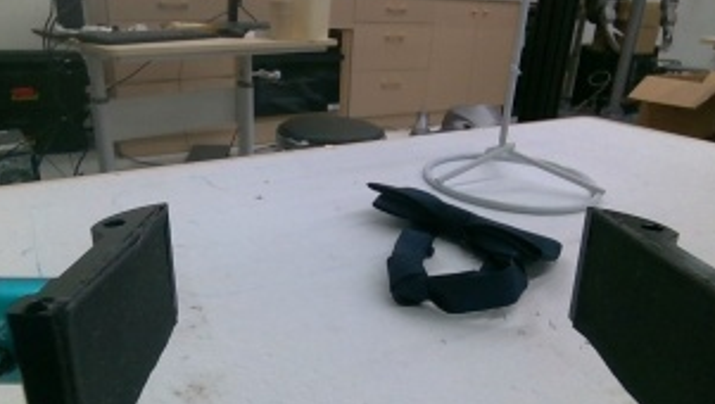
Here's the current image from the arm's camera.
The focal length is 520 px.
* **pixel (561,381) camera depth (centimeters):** 20.5
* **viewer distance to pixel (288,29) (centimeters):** 165.1
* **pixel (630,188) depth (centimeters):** 43.4
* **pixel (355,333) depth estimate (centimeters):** 22.4
